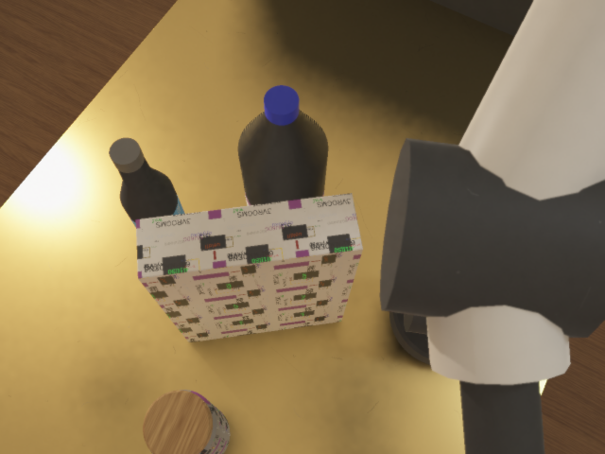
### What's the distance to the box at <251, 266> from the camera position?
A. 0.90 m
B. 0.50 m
B. 0.50 m

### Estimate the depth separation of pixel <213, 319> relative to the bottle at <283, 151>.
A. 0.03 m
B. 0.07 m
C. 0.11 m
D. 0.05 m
C. 0.11 m

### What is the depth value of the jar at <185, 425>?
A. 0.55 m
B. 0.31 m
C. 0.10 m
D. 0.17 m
A. 0.55 m

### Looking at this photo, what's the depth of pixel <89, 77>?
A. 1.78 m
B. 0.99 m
A. 1.78 m

